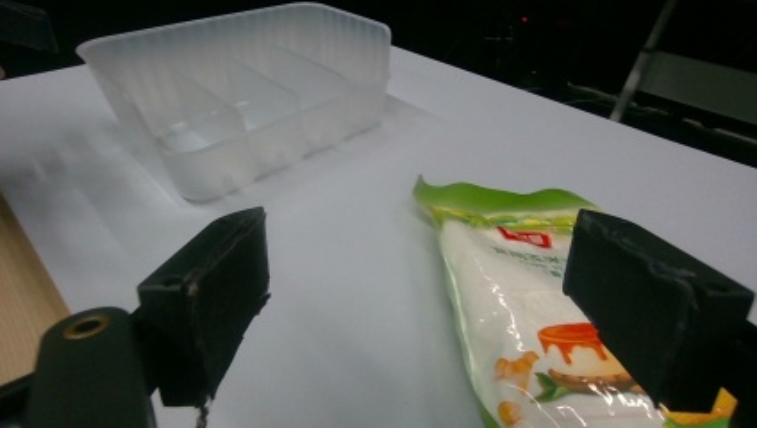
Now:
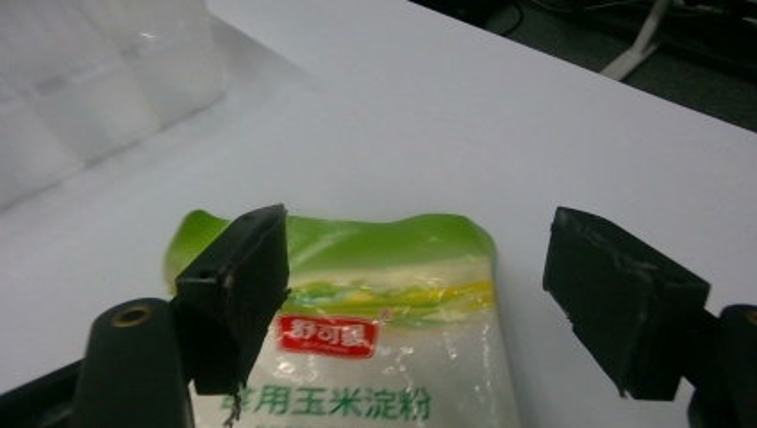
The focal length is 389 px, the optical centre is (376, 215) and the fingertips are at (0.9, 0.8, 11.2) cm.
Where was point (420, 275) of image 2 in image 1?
[563, 213]
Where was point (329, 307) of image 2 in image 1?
[516, 227]
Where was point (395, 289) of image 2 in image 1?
[552, 219]
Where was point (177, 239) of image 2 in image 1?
[415, 191]
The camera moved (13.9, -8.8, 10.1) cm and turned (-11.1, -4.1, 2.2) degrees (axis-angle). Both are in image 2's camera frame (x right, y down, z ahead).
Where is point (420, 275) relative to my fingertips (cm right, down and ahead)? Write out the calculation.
Match in image 1: (563, 213)
Lens distortion: small
Without the rotation = (563, 213) rotated by (11.1, 4.1, -2.2) degrees = (602, 127)
Shift in x = 602 − 420 = 182 px
Pixels from centre = 602 − 376 = 226 px
Depth = (focal length × move right − pixels from centre × move ahead) ÷ shift = (389 × 13.9 − 226 × 10.1) ÷ 182 = (5407.1 − 2282.6) ÷ 182 = 3124.5 ÷ 182 = 17.2 cm
Right of the camera = (x − centre x) × depth ÷ focal length = (420 − 376) × 17.2 ÷ 389 = 1.9 cm
Down from the camera = (y − centre y) × depth ÷ focal length = (275 − 215) × 17.2 ÷ 389 = 2.7 cm
Offset = (right, down, depth) − fingertips = (1.9, 2.7, 17.2) − (0.9, 0.8, 11.2) = (1.0, 1.9, 6.0) cm
Would closing now pinch that exact spot? no
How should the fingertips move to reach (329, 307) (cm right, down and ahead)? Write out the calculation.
Match in image 1: (516, 227)
Lens distortion: small
Without the rotation = (516, 227) rotated by (11.1, 4.1, -2.2) degrees = (550, 144)
Shift in x = 550 − 329 = 221 px
Pixels from centre = 550 − 376 = 174 px
Depth = (focal length × move right − pixels from centre × move ahead) ÷ shift = (389 × 13.9 − 174 × 10.1) ÷ 221 = (5407.1 − 1757.4) ÷ 221 = 3649.7 ÷ 221 = 16.5 cm
Right of the camera = (x − centre x) × depth ÷ focal length = (329 − 376) × 16.5 ÷ 389 = -2.0 cm
Down from the camera = (y − centre y) × depth ÷ focal length = (307 − 215) × 16.5 ÷ 389 = 3.9 cm
Offset = (right, down, depth) − fingertips = (-2.0, 3.9, 16.5) − (0.9, 0.8, 11.2) = (-2.9, 3.1, 5.3) cm
Would closing now pinch that exact spot? no
